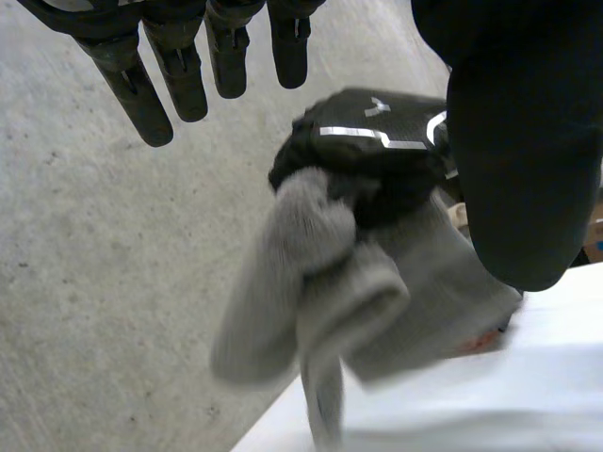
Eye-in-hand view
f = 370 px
which is nearer, the surface at 343,20 or the surface at 411,71

surface at 343,20

Please determine whether the surface at 57,350 is closer to the camera than the surface at 105,217. Reply YES or NO.

YES

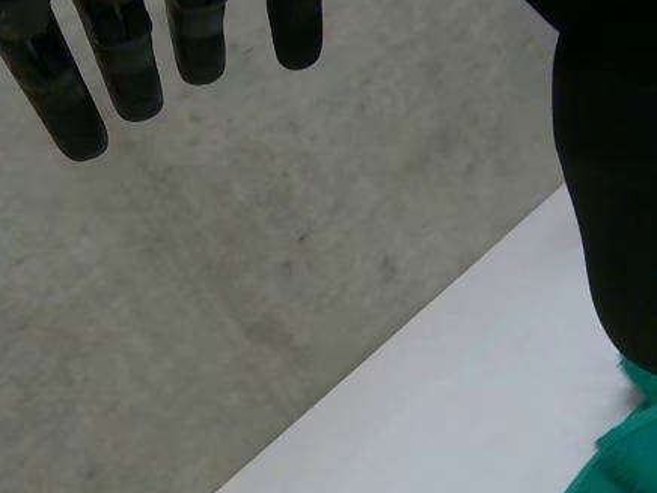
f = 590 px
which is nearer, the surface at 400,181 or the surface at 208,184

surface at 208,184

Please determine whether the surface at 377,335 is closer to the camera than the surface at 171,327. Reply YES or NO.

NO

